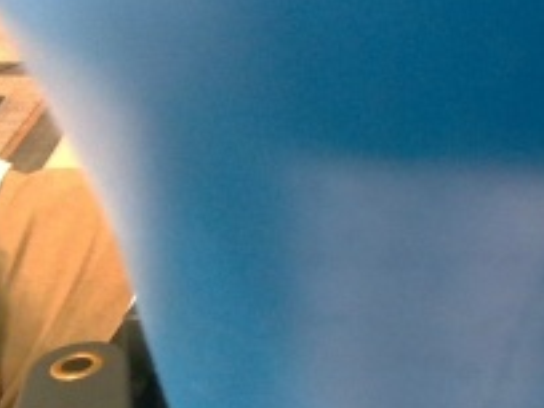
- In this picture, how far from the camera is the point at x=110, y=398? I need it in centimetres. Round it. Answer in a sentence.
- Along the camera's viewing axis, the point at x=110, y=398 is 7cm out.
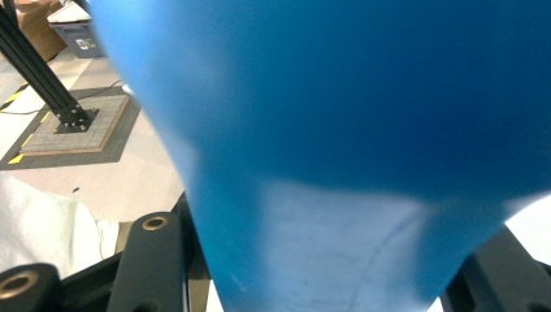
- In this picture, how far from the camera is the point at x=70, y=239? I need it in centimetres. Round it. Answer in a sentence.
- Along the camera's viewing axis, the point at x=70, y=239 is 35cm out.
